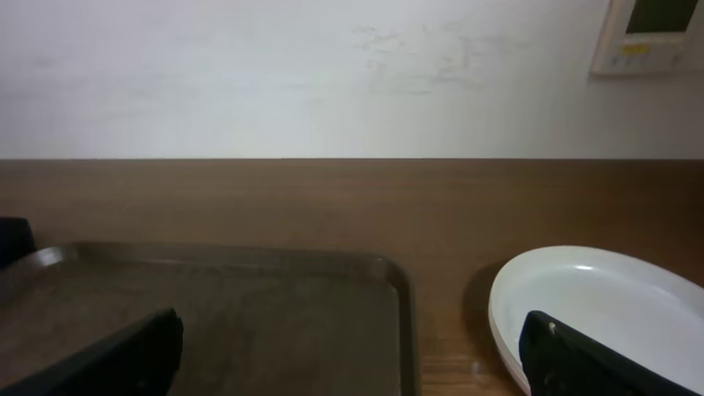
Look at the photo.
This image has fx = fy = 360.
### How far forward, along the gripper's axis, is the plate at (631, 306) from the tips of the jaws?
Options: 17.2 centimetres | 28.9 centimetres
17.2 centimetres

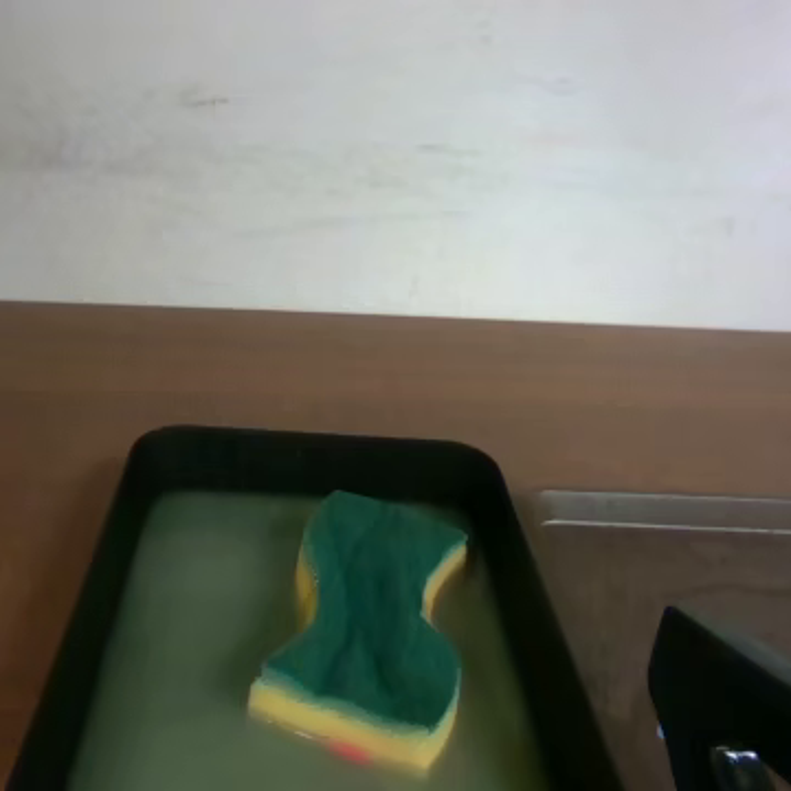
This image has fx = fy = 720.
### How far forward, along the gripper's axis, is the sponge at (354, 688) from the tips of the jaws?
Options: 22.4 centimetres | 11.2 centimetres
11.2 centimetres

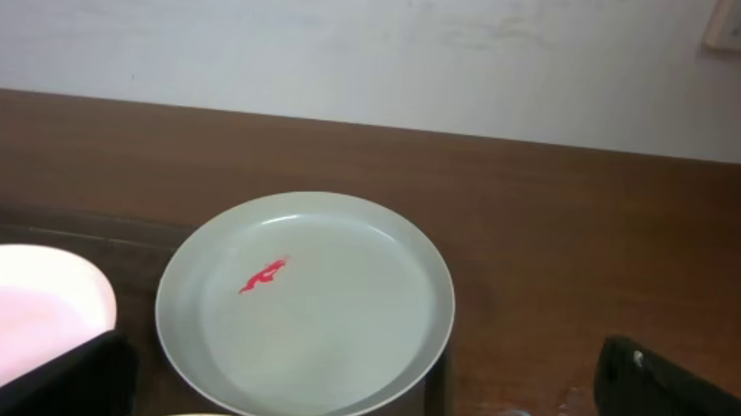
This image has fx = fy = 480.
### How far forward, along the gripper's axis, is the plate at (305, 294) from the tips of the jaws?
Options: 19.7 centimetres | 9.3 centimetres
19.7 centimetres

